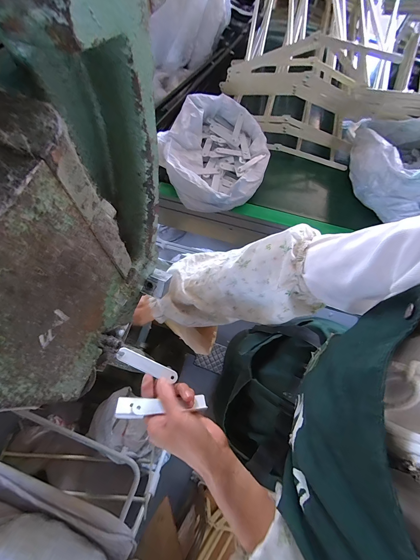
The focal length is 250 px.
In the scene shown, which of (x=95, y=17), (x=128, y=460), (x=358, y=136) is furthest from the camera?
(x=358, y=136)

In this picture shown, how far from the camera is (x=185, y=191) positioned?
64.9 cm

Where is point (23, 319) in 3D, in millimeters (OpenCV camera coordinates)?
(-71, 15, 95)

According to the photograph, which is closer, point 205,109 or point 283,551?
point 283,551

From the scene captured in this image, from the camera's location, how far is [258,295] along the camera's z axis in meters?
0.369

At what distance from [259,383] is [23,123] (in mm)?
441

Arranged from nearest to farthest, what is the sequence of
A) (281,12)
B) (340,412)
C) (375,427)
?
(375,427) → (340,412) → (281,12)

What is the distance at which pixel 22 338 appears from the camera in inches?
3.81

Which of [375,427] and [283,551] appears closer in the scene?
[375,427]

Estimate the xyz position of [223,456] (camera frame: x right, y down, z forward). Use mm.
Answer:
(16, 207, 292)

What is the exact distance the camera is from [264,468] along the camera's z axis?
0.388 metres

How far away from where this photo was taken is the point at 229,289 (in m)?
0.384

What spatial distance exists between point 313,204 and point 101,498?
4.540 feet

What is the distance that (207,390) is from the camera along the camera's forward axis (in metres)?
1.182

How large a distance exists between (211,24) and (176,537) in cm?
159.9

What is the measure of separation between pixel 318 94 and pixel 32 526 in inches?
46.48

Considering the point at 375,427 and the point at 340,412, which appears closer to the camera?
the point at 375,427

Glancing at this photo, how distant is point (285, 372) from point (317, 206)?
2.838 ft

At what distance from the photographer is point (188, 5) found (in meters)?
0.723

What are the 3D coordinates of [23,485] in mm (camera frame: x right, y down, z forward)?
(-308, 339, 411)

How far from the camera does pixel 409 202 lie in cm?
63.3

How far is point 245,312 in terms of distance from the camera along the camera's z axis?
16.13 inches

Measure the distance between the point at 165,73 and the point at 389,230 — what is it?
921mm
